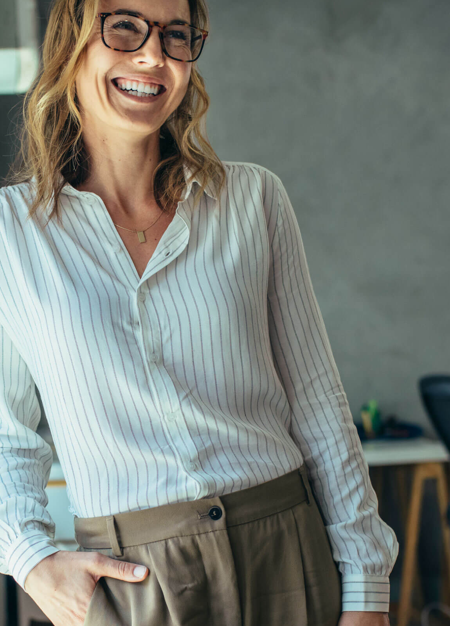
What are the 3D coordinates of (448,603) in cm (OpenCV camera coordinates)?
(112, 146, 386)

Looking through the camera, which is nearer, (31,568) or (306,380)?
(31,568)

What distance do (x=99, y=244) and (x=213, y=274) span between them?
166 millimetres

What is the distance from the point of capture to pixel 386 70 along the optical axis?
4.24m

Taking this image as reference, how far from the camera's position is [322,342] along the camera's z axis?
1.19 metres

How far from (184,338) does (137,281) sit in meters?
0.10

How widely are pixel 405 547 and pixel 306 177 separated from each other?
197 centimetres

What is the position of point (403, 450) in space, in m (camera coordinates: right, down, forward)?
(0.83, 0.64, 3.60)

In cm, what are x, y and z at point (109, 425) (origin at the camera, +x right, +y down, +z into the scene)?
(-15, 15, 101)

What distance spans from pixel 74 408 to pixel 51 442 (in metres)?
2.42

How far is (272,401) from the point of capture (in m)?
1.14

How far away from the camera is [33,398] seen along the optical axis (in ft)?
3.75

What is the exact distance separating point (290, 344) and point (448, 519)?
95.7 inches

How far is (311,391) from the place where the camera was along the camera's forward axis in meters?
1.17

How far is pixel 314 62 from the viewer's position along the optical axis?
419 centimetres

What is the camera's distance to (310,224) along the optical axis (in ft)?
13.7

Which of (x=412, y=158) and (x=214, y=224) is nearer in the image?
(x=214, y=224)

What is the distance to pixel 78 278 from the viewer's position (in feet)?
3.41

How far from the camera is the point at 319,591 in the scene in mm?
1057

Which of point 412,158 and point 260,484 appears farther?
point 412,158

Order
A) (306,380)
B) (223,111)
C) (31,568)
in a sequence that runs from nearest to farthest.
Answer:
(31,568), (306,380), (223,111)

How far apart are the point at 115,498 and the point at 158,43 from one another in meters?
0.64

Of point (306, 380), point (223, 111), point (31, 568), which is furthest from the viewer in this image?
point (223, 111)
